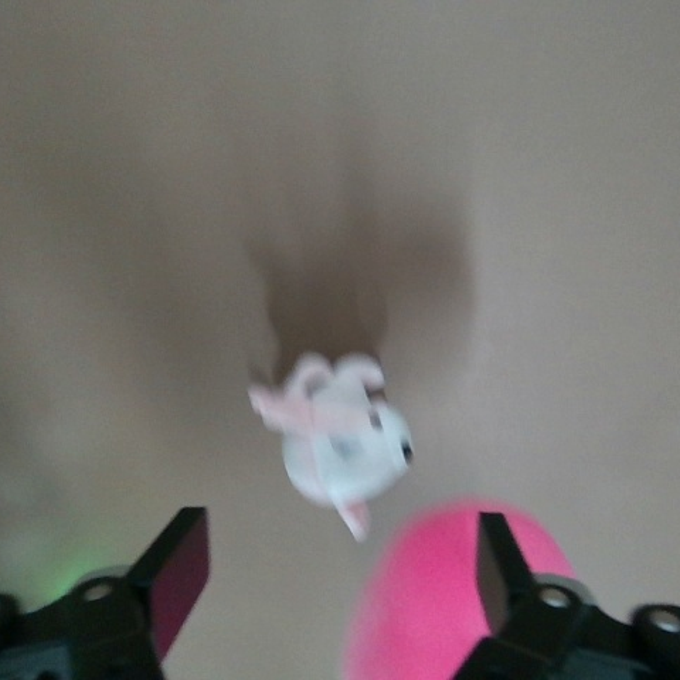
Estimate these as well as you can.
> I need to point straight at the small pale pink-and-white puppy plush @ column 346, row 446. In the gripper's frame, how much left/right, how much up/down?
left 0.8 inches / down 2.7 inches
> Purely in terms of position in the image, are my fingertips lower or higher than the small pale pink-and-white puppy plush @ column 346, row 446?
lower
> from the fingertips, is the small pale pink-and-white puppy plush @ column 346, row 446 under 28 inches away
yes
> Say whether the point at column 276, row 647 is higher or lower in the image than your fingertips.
lower
